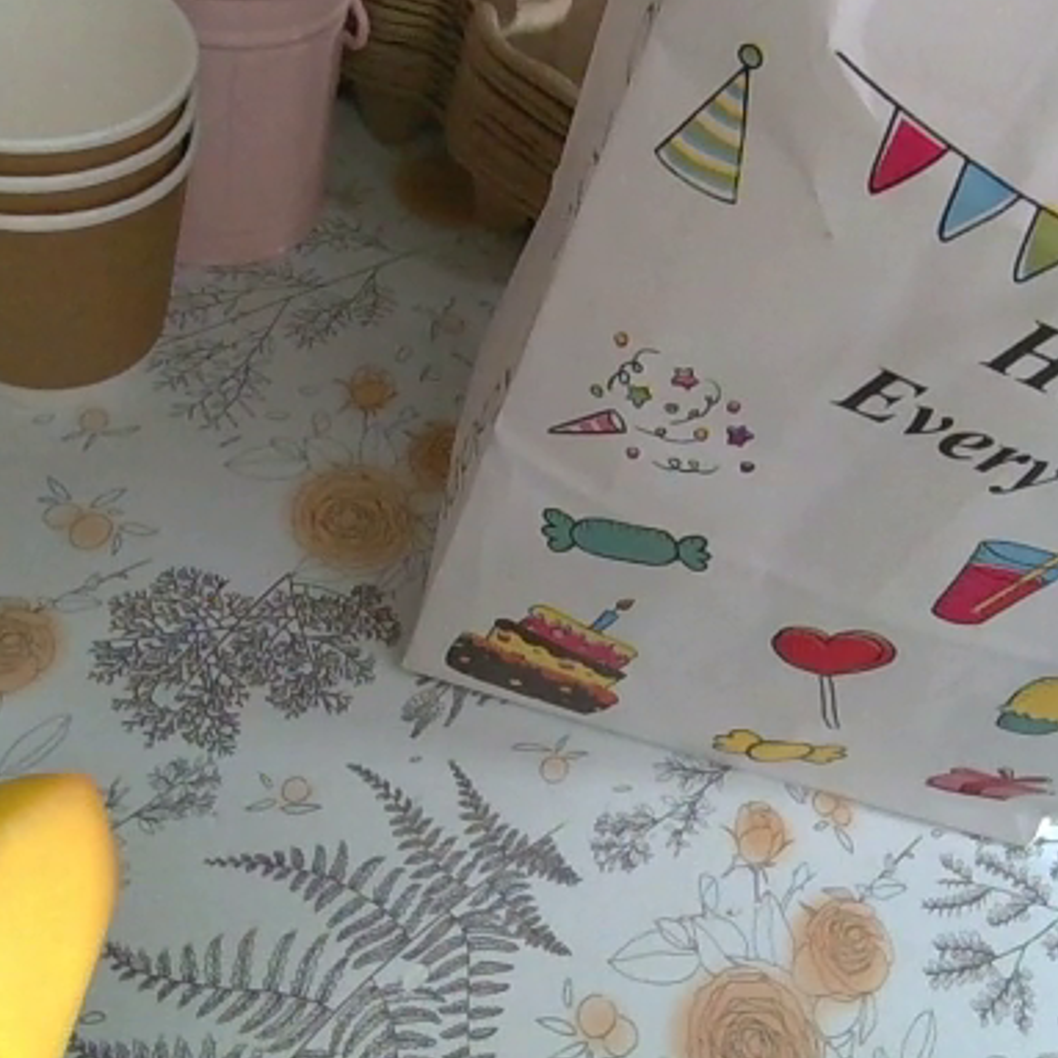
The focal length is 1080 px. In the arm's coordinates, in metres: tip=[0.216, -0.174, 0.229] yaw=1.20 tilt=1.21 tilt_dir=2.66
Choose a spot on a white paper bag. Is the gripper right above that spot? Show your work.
White paper bag: pixel (976, 418)
Spot straight below the gripper: below the picture
Error right in the picture ≈ 0.076 m
Error up in the picture ≈ 0.099 m
Picture right, in the arm's axes = (cos(yaw), sin(yaw)) = (cos(1.20), sin(1.20)) = (0.362, 0.932)
Picture up, in the arm's axes = (-sin(yaw), cos(yaw)) = (-0.932, 0.362)
Move = error right × picture right + error up × picture up = 0.076 × (0.362, 0.932) + 0.099 × (-0.932, 0.362) = (-0.065, 0.107) m
Goal = tip + move = (0.216, -0.174) + (-0.065, 0.107) = (0.151, -0.067) m
Length of the move = √((-0.065)² + 0.107²) = 0.125 m
Lined up (within 0.02 m)? 0.125 ≥ 0.02, so no
